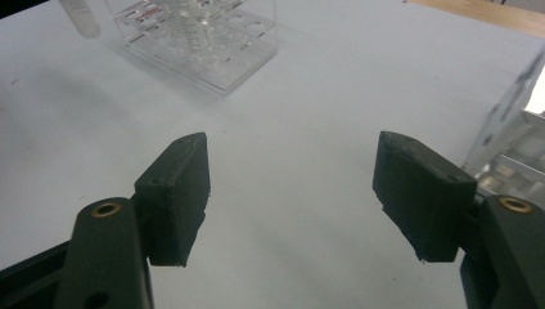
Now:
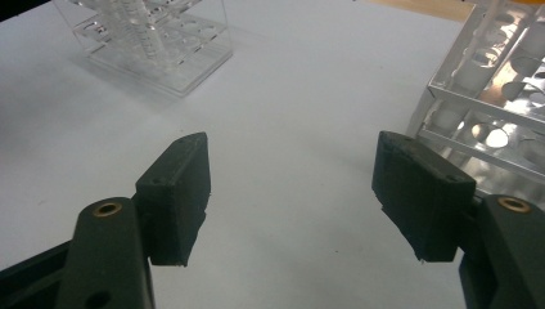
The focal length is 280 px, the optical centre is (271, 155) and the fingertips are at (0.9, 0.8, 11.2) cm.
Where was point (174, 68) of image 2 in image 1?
[219, 65]
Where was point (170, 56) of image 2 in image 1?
[215, 51]
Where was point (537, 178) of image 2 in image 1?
out of view
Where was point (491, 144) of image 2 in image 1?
out of view
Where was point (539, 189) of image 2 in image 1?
out of view
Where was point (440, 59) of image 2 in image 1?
[504, 74]
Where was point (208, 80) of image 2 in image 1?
[252, 79]
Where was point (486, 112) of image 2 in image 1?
out of view
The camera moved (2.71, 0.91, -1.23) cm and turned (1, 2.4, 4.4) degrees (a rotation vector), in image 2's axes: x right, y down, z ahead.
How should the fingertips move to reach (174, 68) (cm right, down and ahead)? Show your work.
Match in image 1: (219, 65)
Lens distortion: small
Corrected for the turn = (219, 65) rotated by (-1, -2.4, -4.4) degrees = (200, 74)
Disparity in x = 200 − 174 = 26 px
Pixels from centre = 200 − 271 = -71 px
Depth = (focal length × move right − pixels from centre × move ahead) ÷ disparity = (280 × 2.71 − (-71) × (-1.23)) ÷ 26 = (758.8 − 87.33) ÷ 26 = 671.47 ÷ 26 = 25.8 cm
Right of the camera = (x − centre x) × depth ÷ focal length = (174 − 271) × 25.8 ÷ 280 = -8.9 cm
Down from the camera = (y − centre y) × depth ÷ focal length = (68 − 155) × 25.8 ÷ 280 = -8.0 cm
Offset = (right, down, depth) − fingertips = (-8.9, -8.0, 25.8) − (0.9, 0.8, 11.2) = (-9.8, -8.8, 14.6) cm
Between the fingers? no
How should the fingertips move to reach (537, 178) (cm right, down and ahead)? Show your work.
Match in image 1: out of view, so can't triangulate
Estimated depth ≈ 14.4 cm
Right of the camera = (x − centre x) × depth ÷ focal length = (537 − 271) × 14.4 ÷ 280 = 13.7 cm
Down from the camera = (y − centre y) × depth ÷ focal length = (178 − 155) × 14.4 ÷ 280 = 1.2 cm
Offset = (right, down, depth) − fingertips = (13.7, 1.2, 14.4) − (0.9, 0.8, 11.2) = (12.8, 0.4, 3.2) cm
Between the fingers? no
